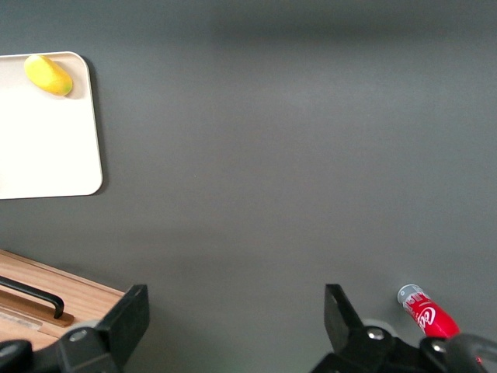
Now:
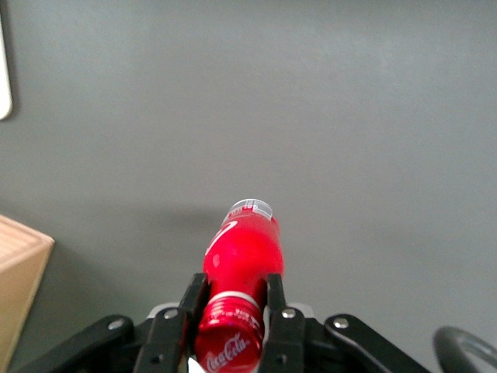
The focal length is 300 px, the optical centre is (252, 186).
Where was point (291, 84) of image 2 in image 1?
[358, 137]
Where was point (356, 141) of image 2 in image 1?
[422, 181]
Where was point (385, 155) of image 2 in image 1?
[449, 192]
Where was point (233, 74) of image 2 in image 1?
[305, 134]
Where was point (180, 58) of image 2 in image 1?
[256, 124]
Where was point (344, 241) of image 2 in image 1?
[418, 274]
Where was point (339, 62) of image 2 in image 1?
[400, 114]
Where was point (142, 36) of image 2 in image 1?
[220, 107]
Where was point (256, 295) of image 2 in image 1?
moved
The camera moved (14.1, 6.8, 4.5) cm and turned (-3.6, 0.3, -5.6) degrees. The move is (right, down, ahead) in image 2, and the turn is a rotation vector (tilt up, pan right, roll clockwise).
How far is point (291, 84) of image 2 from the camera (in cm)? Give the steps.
Same point in image 1: (358, 137)
Lens distortion: small
Without the rotation = (358, 137) rotated by (3.6, -0.3, 5.6) degrees = (363, 128)
Disparity in x = 363 - 291 = 72 px
Pixels from centre = 363 - 252 = 111 px
Depth = (focal length * move right - pixels from centre * move ahead) / disparity = (300 * 14.1 - 111 * 4.5) / 72 = (4230 - 499.5) / 72 = 3730.5 / 72 = 51.8 cm
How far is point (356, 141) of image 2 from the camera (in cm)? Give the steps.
Same point in image 1: (422, 181)
Lens distortion: small
Without the rotation = (422, 181) rotated by (3.6, -0.3, 5.6) degrees = (421, 179)
Disparity in x = 421 - 356 = 65 px
Pixels from centre = 421 - 252 = 169 px
Depth = (focal length * move right - pixels from centre * move ahead) / disparity = (300 * 14.1 - 169 * 4.5) / 65 = (4230 - 760.5) / 65 = 3469.5 / 65 = 53.4 cm
